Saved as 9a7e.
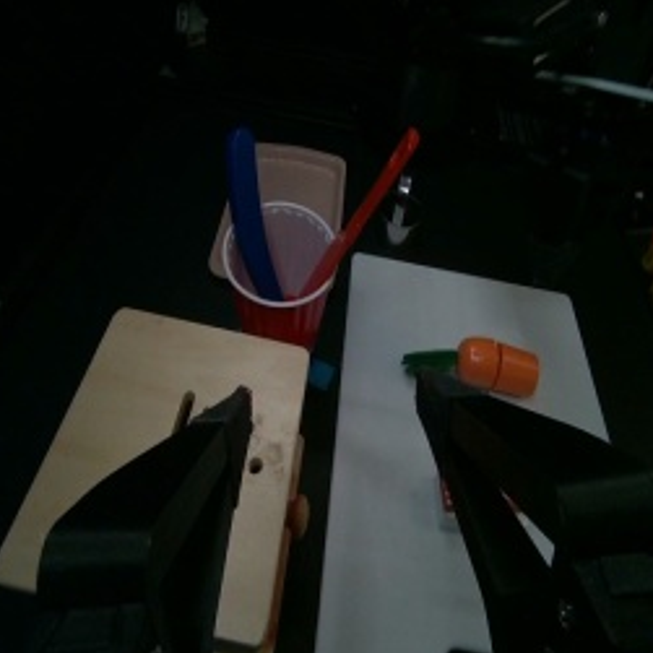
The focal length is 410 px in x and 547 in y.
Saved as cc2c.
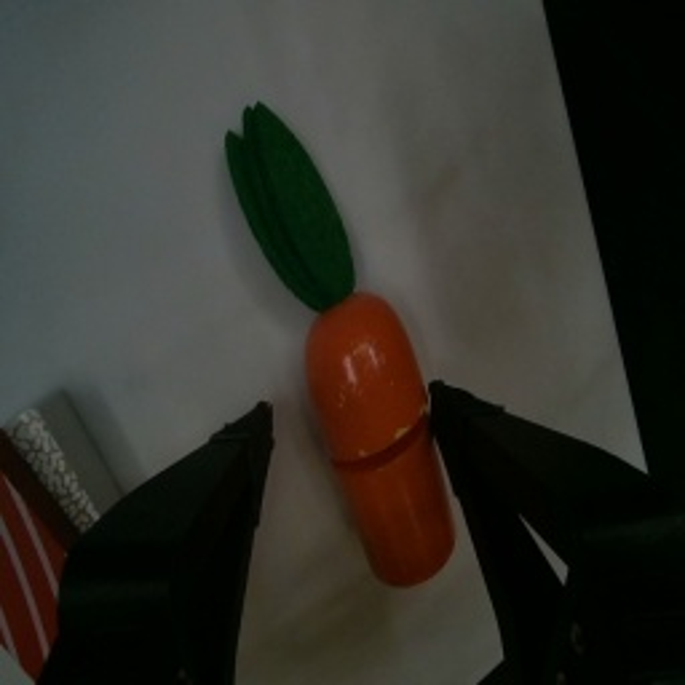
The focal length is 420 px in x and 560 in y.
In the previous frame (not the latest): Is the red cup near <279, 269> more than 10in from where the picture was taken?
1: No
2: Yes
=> 2: Yes
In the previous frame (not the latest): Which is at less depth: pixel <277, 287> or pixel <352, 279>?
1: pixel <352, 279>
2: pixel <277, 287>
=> 2: pixel <277, 287>
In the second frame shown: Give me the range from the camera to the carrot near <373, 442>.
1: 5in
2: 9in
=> 1: 5in
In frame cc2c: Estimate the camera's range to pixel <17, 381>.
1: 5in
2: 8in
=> 1: 5in
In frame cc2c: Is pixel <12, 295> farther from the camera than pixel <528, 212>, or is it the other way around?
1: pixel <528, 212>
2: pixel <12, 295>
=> 1: pixel <528, 212>
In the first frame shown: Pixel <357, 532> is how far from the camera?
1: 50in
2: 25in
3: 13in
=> 3: 13in
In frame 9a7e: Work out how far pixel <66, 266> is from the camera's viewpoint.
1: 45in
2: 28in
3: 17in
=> 3: 17in
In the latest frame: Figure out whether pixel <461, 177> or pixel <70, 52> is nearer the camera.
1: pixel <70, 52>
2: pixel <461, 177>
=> 1: pixel <70, 52>
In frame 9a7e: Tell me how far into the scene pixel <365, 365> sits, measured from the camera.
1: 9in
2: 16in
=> 2: 16in
